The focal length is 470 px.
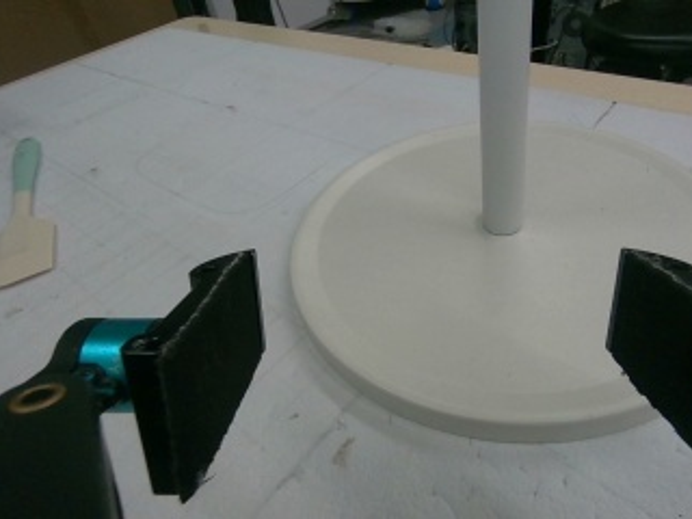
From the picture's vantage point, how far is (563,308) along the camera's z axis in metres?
0.17

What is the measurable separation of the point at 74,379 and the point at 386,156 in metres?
0.24

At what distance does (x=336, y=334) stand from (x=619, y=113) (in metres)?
0.25

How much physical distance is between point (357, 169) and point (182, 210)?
11.4 centimetres

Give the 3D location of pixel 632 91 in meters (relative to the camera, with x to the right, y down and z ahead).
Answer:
(0.204, -0.119, 0.316)

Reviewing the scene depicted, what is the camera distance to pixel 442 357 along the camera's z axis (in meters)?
0.17

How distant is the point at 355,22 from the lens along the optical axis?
8.776 ft

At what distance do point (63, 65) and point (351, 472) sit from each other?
2.094ft

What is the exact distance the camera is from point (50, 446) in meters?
0.05

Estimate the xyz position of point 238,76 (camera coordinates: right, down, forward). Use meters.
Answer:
(-0.104, -0.180, 0.471)

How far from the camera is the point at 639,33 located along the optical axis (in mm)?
875

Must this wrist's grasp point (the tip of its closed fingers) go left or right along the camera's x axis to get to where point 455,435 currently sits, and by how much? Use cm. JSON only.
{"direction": "right", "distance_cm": 2.0}

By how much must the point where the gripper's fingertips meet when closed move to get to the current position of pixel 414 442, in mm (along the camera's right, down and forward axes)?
(5, 57, 51)

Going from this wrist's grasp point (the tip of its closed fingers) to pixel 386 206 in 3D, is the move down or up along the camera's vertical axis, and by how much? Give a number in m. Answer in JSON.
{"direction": "up", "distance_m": 0.034}

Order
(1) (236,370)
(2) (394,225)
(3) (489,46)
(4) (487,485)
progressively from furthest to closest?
1. (2) (394,225)
2. (3) (489,46)
3. (4) (487,485)
4. (1) (236,370)

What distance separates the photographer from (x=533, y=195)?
0.23m

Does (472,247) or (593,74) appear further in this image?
(593,74)

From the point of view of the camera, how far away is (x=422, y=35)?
2337mm

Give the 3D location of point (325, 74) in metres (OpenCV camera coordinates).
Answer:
(-0.018, -0.171, 0.436)

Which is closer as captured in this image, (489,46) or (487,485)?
(487,485)

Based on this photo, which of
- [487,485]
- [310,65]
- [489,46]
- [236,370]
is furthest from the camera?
[310,65]

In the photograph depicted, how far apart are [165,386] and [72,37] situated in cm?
208.9

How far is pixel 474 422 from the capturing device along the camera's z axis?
0.15 m

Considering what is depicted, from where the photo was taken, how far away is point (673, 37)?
0.84m

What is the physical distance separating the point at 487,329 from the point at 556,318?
2.7 centimetres

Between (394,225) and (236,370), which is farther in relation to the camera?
(394,225)

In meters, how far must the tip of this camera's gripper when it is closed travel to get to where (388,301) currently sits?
0.09
